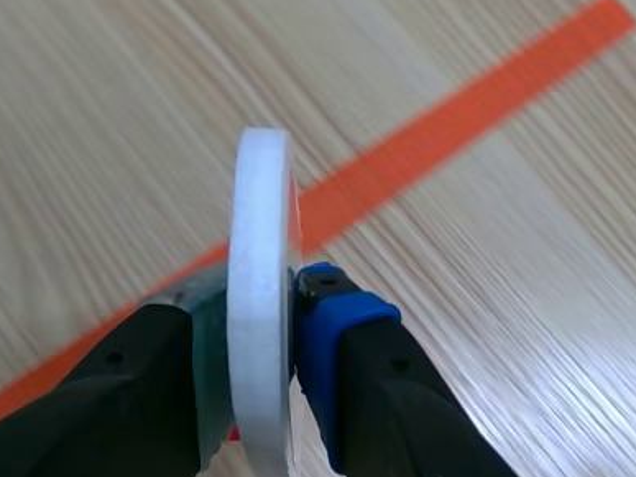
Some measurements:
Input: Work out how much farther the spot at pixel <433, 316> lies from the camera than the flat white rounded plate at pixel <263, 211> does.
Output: That's about 12.0 centimetres.
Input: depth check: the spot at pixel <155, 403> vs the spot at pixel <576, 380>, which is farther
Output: The spot at pixel <576, 380> sits farther back.
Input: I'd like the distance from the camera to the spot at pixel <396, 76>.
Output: I'd estimate 25.3 centimetres.
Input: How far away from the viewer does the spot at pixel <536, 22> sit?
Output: Depth: 27.5 centimetres.
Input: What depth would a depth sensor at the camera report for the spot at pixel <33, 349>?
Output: The depth is 19.6 centimetres.
